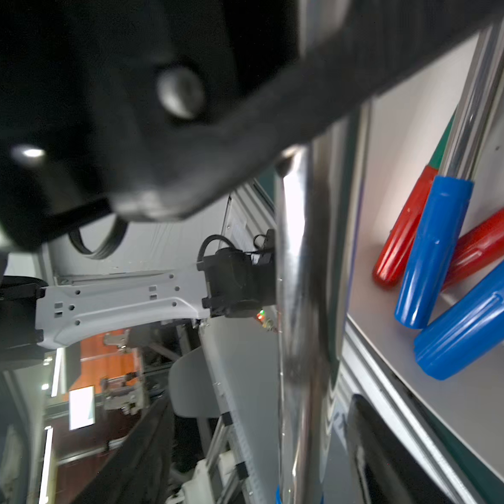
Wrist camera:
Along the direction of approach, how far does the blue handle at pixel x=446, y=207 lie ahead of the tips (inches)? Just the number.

5.1

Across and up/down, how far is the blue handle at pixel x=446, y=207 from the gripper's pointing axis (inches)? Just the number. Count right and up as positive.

[5.2, 0.9]

